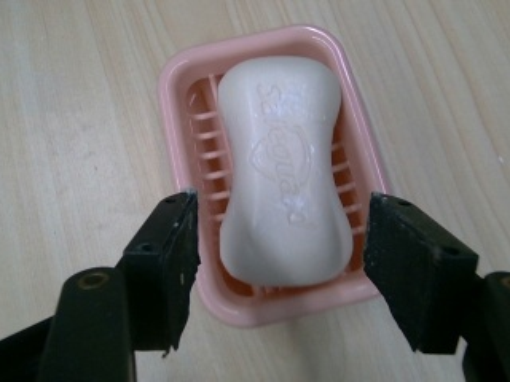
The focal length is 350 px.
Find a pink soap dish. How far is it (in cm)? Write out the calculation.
Position in the image: (247, 306)
Endpoints: (249, 35), (308, 312)
Span in the image = √((308 - 249)² + (312 - 35)²) = 283 px
Actual span ≈ 12.0 cm
Distance from the camera = focal length × actual span / span in the image = 350 × 12.0 / 283 = 14.8 cm
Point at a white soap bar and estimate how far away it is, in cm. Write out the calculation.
Position in the image: (284, 226)
Endpoints: (284, 56), (286, 285)
Span in the image = √((286 - 284)² + (285 - 56)²) = 229 px
Actual span ≈ 8.9 cm
Distance from the camera = focal length × actual span / span in the image = 350 × 8.9 / 229 = 13.6 cm
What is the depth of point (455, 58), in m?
0.185
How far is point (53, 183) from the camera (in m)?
0.176
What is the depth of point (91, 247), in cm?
17.1
